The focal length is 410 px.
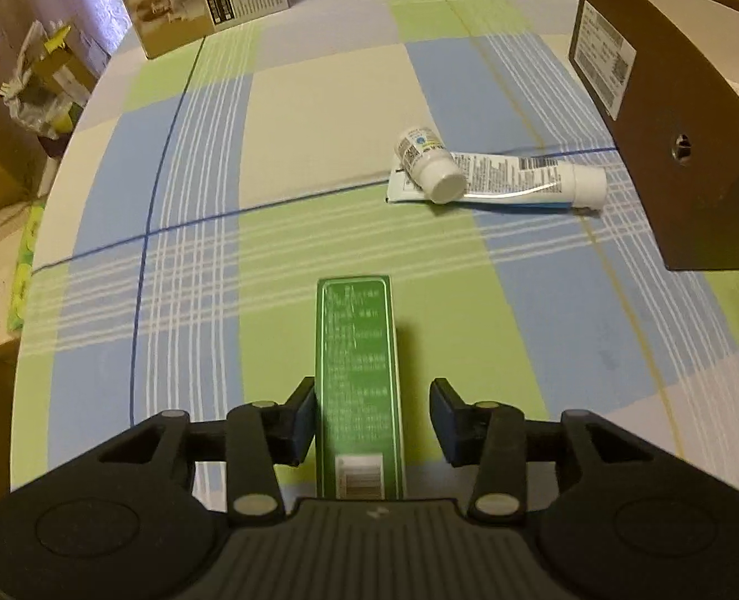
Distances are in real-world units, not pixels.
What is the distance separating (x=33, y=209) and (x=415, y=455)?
787 mm

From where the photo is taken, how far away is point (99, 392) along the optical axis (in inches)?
8.37

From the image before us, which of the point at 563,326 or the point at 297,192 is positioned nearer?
the point at 563,326

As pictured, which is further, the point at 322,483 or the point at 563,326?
the point at 563,326

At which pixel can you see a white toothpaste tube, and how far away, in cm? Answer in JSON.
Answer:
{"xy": [517, 183], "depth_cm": 23.7}

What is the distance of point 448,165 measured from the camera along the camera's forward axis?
22.6 cm

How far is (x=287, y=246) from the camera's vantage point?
9.74 inches

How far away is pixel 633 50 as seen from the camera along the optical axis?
204 mm

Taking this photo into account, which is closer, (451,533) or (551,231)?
(451,533)

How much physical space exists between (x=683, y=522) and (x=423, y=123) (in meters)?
0.294

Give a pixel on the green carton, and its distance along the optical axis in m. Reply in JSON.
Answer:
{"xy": [358, 377], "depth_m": 0.142}

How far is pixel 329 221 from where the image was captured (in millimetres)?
253

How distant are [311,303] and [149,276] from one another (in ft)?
0.384

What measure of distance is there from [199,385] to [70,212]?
0.218 m

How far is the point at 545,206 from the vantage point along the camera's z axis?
9.28 inches

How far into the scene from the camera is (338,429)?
135mm

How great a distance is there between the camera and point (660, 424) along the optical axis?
0.573 feet

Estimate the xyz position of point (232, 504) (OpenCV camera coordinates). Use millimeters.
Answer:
(-23, 35, 62)

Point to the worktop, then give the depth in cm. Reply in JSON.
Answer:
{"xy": [333, 116], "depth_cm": 29.8}

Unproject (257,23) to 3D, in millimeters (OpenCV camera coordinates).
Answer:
(-133, -320, 392)

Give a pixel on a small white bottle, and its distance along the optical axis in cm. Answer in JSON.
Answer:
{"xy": [429, 164], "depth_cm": 22.9}
